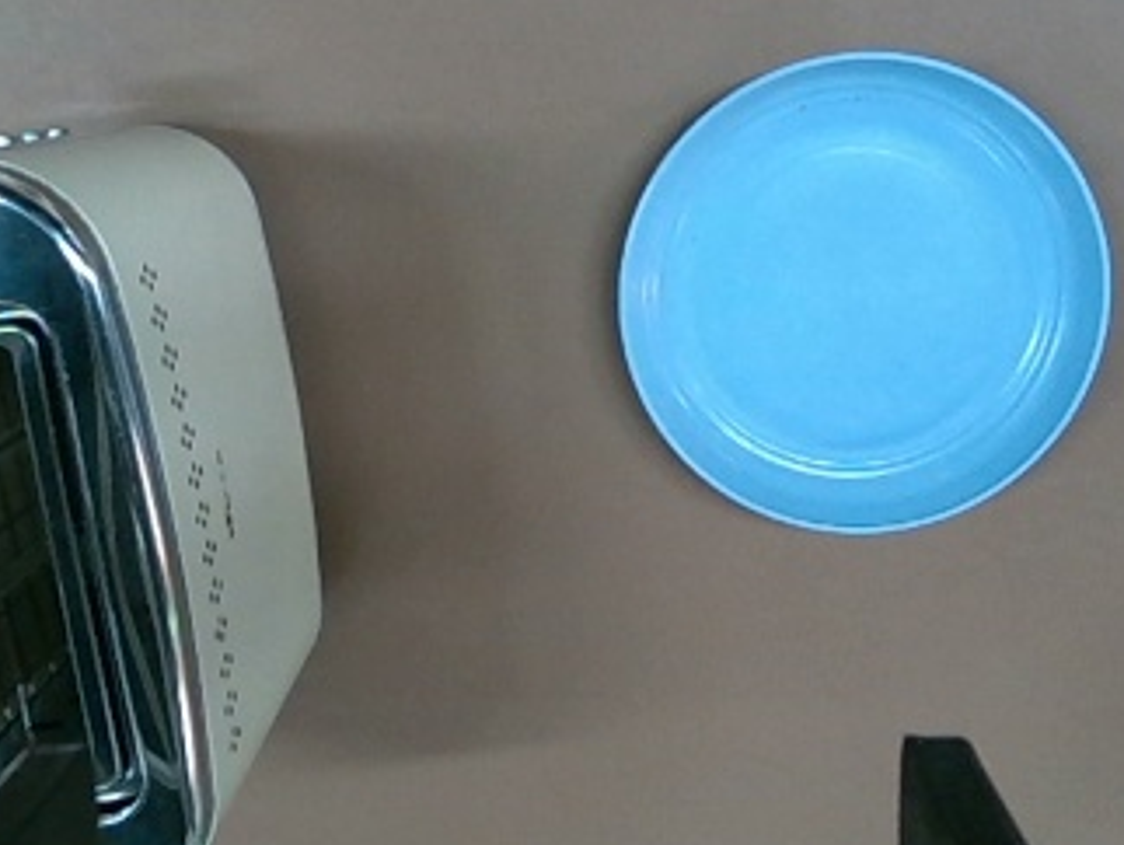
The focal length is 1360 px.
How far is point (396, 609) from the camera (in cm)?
59.7
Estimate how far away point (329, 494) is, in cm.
58.9
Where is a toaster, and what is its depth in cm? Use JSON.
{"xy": [43, 312], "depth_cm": 39.1}
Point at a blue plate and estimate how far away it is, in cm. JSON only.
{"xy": [867, 260], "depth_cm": 56.0}
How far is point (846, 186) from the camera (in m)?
0.555
